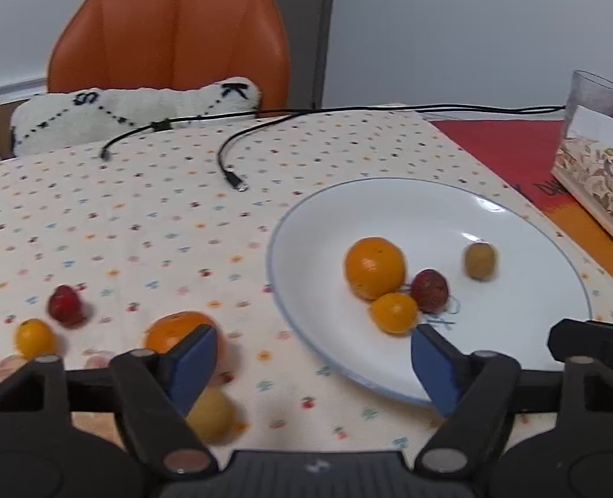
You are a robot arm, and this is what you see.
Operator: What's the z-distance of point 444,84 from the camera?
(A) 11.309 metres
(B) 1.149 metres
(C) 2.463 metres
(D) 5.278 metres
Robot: B
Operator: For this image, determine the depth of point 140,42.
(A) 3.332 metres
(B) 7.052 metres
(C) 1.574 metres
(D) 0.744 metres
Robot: D
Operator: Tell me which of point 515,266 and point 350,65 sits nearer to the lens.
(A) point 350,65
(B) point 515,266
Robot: B
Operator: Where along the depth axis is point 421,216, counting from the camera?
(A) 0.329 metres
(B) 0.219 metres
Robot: A
